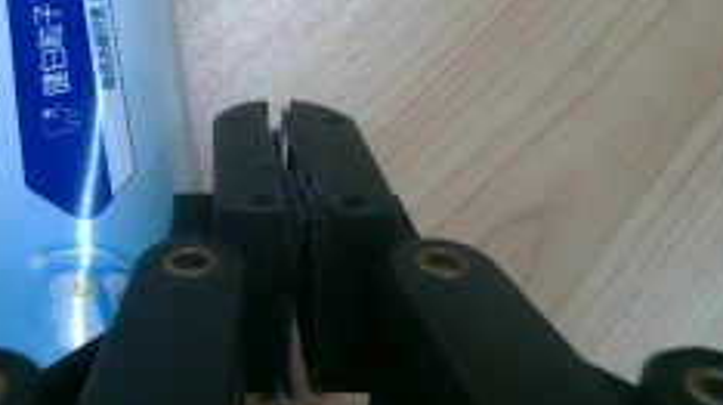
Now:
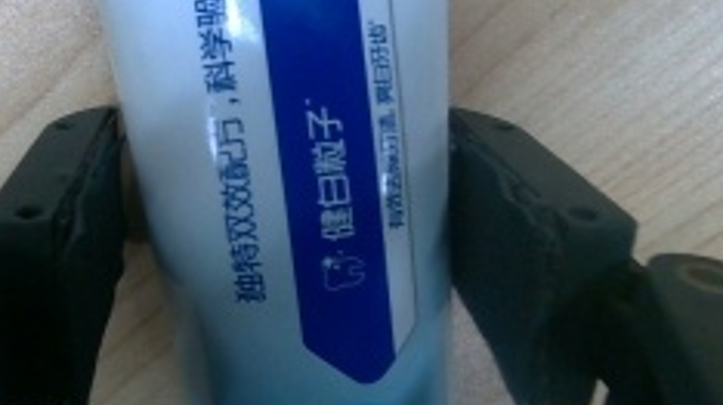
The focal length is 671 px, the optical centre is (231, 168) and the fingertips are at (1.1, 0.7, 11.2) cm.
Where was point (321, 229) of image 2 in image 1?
[42, 88]
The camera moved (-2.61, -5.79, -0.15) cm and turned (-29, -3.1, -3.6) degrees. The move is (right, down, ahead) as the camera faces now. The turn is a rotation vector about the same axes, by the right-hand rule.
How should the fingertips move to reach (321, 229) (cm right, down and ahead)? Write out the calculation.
In image 1: (42, 88)
Lens distortion: small
With the camera's turn undone = (42, 88) rotated by (29, 3.1, 3.6) degrees = (62, -326)
Parallax in y = -326 - 229 = -555 px
Pixels from centre = -326 - 168 = -494 px
Depth = (focal length * move down - pixels from centre * move ahead) / parallax = (671 * (-5.79) - (-494) * (-0.15)) / (-555) = (-3885.09 - 74.1) / (-555) = -3959.19 / (-555) = 7.1 cm
Right of the camera = (x - centre x) * depth / focal length = (321 - 231) * 7.1 / 671 = 1.0 cm
Down from the camera = (y - centre y) * depth / focal length = (229 - 168) * 7.1 / 671 = 0.6 cm
Offset = (right, down, depth) - fingertips = (1.0, 0.6, 7.1) - (1.1, 0.7, 11.2) = (-0.1, -0.1, -4.1) cm
Is that point where the fingertips would close? maybe
